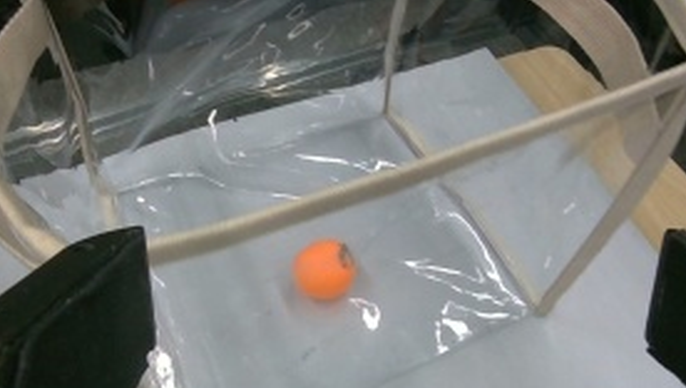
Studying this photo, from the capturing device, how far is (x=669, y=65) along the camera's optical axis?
0.23m

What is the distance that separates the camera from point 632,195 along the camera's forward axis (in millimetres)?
253

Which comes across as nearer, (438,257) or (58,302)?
(58,302)

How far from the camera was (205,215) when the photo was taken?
1.287 ft

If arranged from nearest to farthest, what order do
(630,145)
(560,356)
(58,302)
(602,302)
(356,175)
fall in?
(58,302) < (630,145) < (560,356) < (602,302) < (356,175)

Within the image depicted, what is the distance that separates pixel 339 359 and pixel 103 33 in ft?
0.75

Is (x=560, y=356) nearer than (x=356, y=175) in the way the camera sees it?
Yes

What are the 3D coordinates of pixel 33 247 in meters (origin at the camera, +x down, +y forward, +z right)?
(0.012, 0.119, -0.068)

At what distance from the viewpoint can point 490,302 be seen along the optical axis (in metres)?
0.36

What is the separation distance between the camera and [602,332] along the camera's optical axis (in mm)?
354

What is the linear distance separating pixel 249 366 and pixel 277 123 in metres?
0.20

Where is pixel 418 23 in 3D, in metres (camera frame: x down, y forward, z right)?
(-0.123, 0.394, 0.055)

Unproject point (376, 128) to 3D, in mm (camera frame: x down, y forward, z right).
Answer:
(-54, 446, 28)

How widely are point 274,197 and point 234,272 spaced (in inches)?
2.58

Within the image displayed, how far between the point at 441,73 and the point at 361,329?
25.3 cm

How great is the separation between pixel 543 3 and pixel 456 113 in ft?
0.54

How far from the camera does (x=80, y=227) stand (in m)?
0.38

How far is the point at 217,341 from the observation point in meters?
0.34

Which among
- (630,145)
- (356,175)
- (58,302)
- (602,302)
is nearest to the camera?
(58,302)

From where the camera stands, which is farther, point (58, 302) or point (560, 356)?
point (560, 356)

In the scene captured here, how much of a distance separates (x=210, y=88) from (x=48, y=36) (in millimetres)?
116

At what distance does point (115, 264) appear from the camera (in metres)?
0.07

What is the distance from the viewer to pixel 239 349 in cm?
33.7
